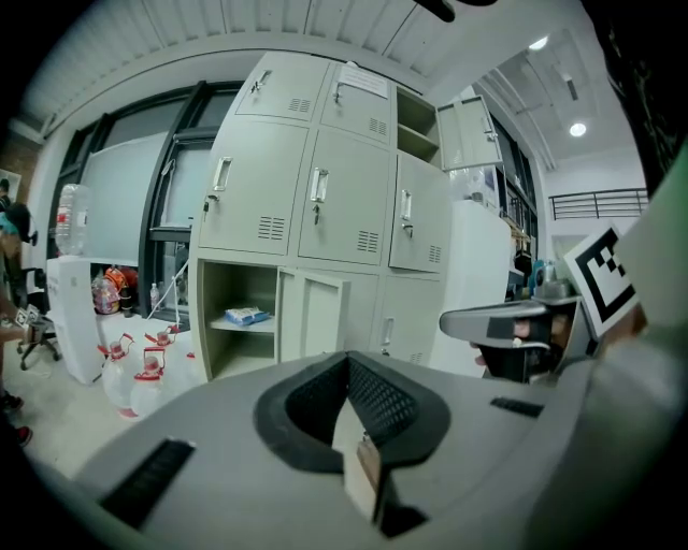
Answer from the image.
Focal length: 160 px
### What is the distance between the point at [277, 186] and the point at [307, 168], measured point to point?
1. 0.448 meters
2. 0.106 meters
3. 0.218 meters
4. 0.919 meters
2. 0.106 meters

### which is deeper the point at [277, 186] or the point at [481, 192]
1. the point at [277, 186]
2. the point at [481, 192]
2. the point at [481, 192]

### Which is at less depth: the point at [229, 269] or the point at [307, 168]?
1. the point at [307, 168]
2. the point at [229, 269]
1. the point at [307, 168]

